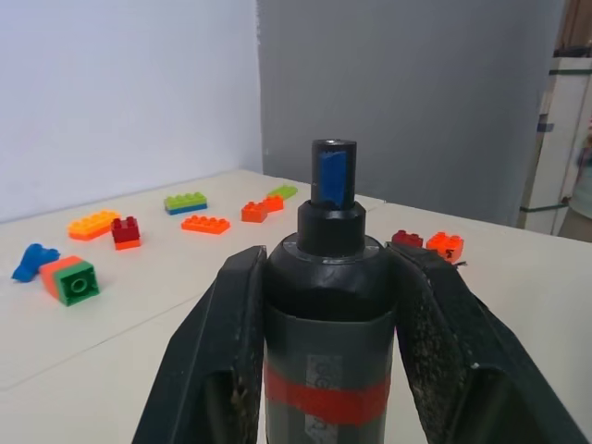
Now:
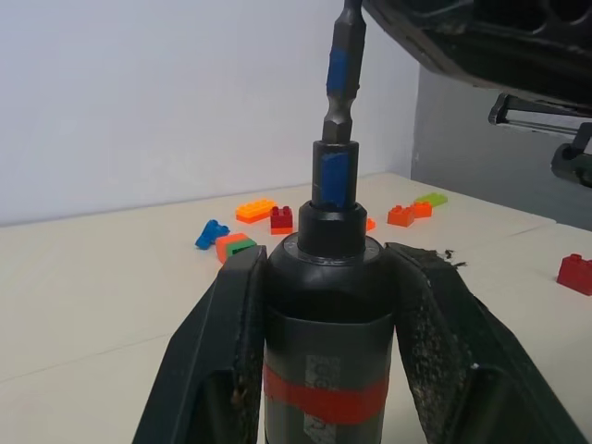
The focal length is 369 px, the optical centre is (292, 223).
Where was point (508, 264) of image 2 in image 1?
hidden
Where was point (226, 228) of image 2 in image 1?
[54, 251]
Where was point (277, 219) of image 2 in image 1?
[121, 233]
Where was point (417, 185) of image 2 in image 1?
[268, 179]
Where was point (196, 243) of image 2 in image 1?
[14, 276]
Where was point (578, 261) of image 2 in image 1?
[403, 236]
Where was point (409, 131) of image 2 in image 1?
[255, 126]
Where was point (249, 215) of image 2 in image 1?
[86, 231]
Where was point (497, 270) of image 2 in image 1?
hidden
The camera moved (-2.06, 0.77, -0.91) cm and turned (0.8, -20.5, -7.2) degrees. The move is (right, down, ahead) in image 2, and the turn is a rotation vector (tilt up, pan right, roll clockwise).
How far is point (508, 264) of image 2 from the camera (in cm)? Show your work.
Same point in image 1: hidden, so can't triangulate
Estimated depth ~ 42.7 cm
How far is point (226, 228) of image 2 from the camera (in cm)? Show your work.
Same point in image 1: (54, 251)
Lens distortion: small
Without the rotation = (54, 251) rotated by (-0.8, 20.5, 7.2) degrees = (209, 234)
Parallax in x = 209 - 226 = -17 px
Pixels from centre = 209 - 292 = -83 px
Depth = (focal length * move right - pixels from centre * move ahead) / parallax = (369 * (-2.06) - (-83) * (-0.91)) / (-17) = (-760.14 - 75.53) / (-17) = -835.67 / (-17) = 49.2 cm
